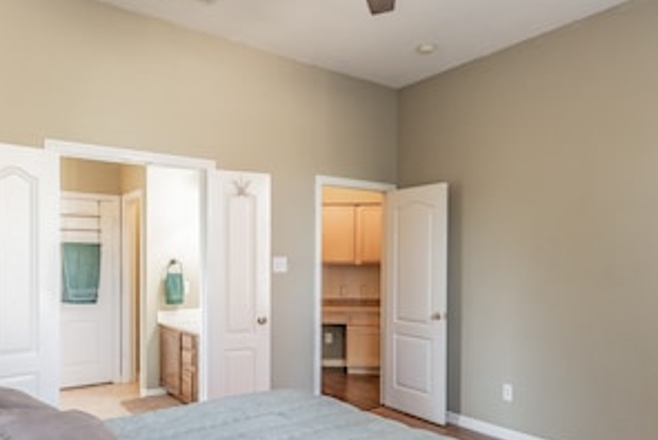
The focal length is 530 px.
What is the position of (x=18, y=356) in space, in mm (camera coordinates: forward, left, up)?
(3237, 1766, -823)

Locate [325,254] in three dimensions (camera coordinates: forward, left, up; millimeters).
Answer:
(6727, -10, -482)

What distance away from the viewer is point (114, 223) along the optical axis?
6.08 meters

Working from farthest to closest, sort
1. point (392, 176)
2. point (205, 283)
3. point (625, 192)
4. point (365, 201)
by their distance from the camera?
point (365, 201), point (392, 176), point (205, 283), point (625, 192)

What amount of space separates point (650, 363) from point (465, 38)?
258 centimetres

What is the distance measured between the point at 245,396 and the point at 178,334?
9.60 ft

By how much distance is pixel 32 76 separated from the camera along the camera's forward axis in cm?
353

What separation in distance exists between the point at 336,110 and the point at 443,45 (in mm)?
1065

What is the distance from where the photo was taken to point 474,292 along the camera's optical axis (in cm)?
422

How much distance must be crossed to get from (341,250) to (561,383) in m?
3.59

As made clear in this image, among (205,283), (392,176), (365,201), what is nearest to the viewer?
(205,283)

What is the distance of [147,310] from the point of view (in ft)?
18.5

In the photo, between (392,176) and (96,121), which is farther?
(392,176)

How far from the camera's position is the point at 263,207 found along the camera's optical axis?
4.23m

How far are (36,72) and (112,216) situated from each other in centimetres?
273

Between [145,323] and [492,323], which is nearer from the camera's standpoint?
[492,323]

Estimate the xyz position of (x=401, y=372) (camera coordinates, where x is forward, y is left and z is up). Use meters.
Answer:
(4.62, -0.67, -1.39)

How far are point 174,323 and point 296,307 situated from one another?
1.48 meters

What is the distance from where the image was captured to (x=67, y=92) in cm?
363

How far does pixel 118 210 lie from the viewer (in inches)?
240

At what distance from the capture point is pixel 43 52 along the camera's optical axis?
11.7ft

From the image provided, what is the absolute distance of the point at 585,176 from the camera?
3.50m
